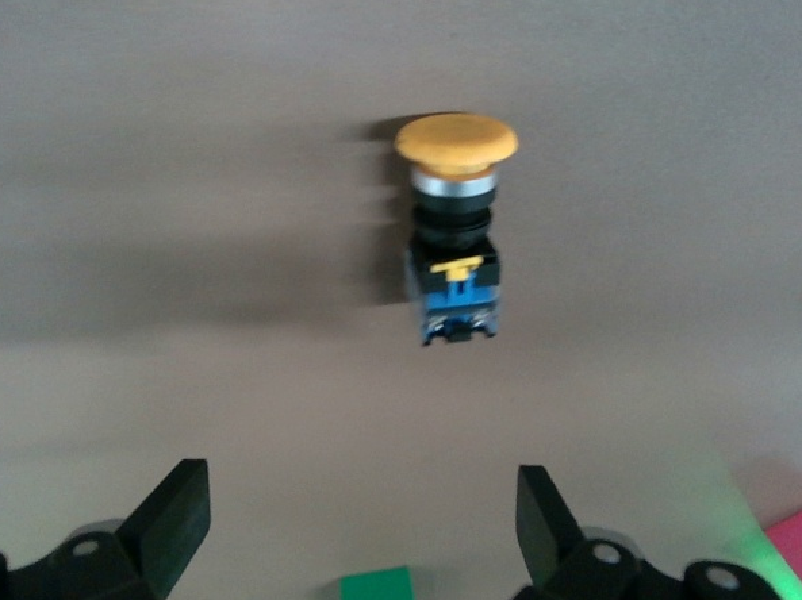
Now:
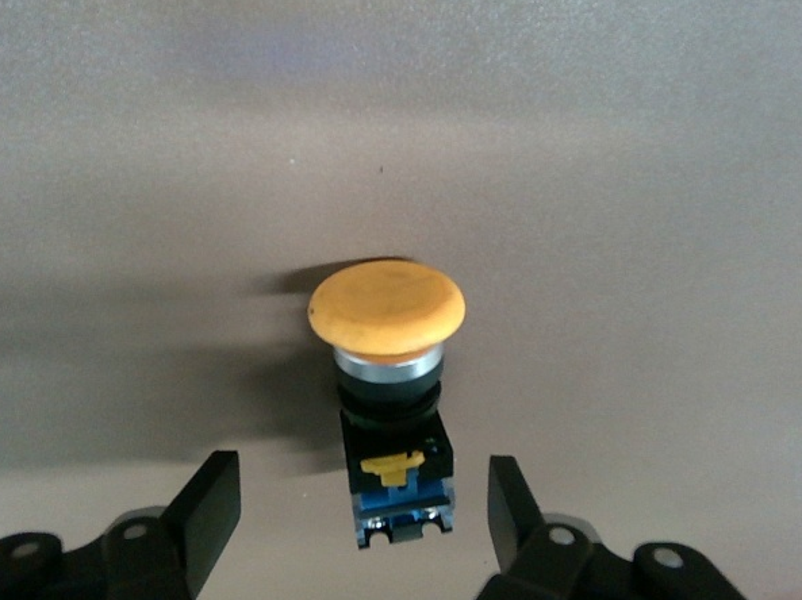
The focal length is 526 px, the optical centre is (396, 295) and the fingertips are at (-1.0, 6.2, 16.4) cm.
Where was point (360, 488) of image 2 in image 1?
[428, 289]
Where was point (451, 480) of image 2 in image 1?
[497, 289]
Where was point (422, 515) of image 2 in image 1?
[472, 323]
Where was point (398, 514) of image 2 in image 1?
[455, 317]
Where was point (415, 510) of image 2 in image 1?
[469, 313]
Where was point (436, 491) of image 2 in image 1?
[485, 298]
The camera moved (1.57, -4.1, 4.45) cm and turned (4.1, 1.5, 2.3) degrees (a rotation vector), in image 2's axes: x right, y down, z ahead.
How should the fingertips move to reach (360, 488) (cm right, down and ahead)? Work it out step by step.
Same point in image 1: (428, 289)
Lens distortion: small
With the camera's turn undone = (428, 289) rotated by (-4.1, -1.5, -2.3) degrees = (415, 326)
Shift in y = 326 - 488 = -162 px
Pixels from centre = 326 - 295 = 31 px
Depth = (focal length * move down - pixels from centre * move ahead) / shift = (526 * (-4.1) - 31 * 4.45) / (-162) = (-2156.6 - 137.95) / (-162) = -2294.55 / (-162) = 14.2 cm
Right of the camera = (x - centre x) * depth / focal length = (360 - 396) * 14.2 / 526 = -1.0 cm
Down from the camera = (y - centre y) * depth / focal length = (488 - 295) * 14.2 / 526 = 5.2 cm
From the fingertips = (right, down, depth) - fingertips = (-1.0, 5.2, 14.2) - (-1.0, 6.2, 16.4) = (0.0, -1.0, -2.2) cm
If I closed now, would that point be between the fingertips? maybe
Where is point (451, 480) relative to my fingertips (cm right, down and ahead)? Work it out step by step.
Same point in image 1: (497, 289)
Lens distortion: small
With the camera's turn undone = (497, 289) rotated by (-4.1, -1.5, -2.3) degrees = (483, 323)
Shift in y = 323 - 480 = -157 px
Pixels from centre = 323 - 295 = 28 px
Depth = (focal length * move down - pixels from centre * move ahead) / shift = (526 * (-4.1) - 28 * 4.45) / (-157) = (-2156.6 - 124.6) / (-157) = -2281.2 / (-157) = 14.5 cm
Right of the camera = (x - centre x) * depth / focal length = (451 - 396) * 14.5 / 526 = 1.5 cm
Down from the camera = (y - centre y) * depth / focal length = (480 - 295) * 14.5 / 526 = 5.1 cm
From the fingertips = (right, down, depth) - fingertips = (1.5, 5.1, 14.5) - (-1.0, 6.2, 16.4) = (2.5, -1.1, -1.9) cm
If I closed now, would that point be between the fingertips? maybe
